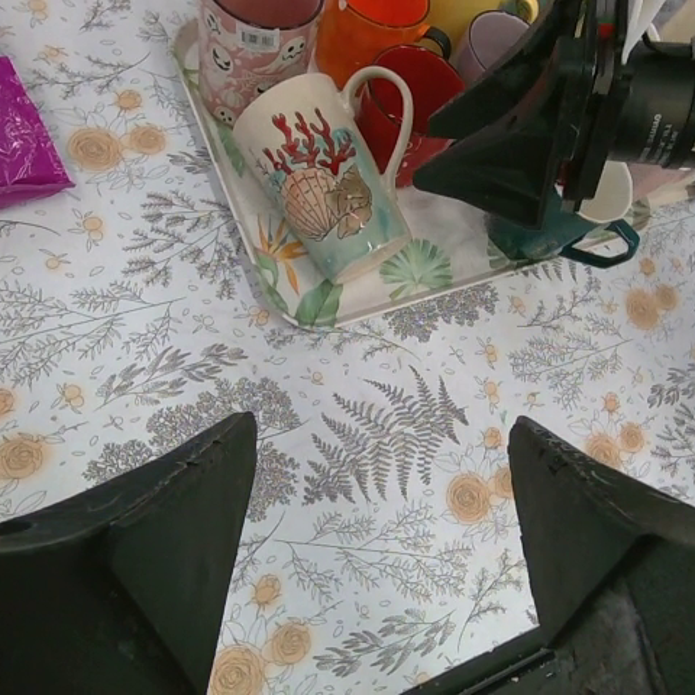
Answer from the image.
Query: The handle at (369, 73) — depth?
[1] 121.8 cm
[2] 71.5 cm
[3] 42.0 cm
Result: [3] 42.0 cm
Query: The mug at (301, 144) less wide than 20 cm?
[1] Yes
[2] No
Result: [1] Yes
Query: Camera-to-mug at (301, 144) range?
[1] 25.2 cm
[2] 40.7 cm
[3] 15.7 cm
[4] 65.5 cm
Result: [2] 40.7 cm
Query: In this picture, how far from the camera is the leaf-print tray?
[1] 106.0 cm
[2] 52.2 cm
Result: [2] 52.2 cm
